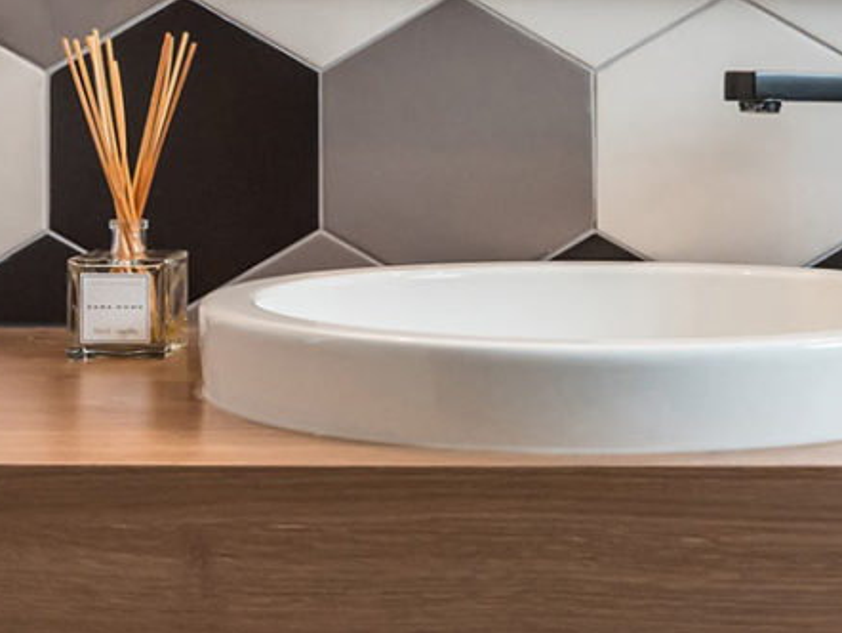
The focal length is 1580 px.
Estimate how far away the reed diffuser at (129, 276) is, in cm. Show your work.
Edge pixels: (108, 38), (108, 358)
Physical size ≈ 22.6 cm
Size in the image = 358 − 38 = 320 px
Distance = focal length × physical size ÷ size in the image = 1580 × 22.6 ÷ 320 = 111.6 cm
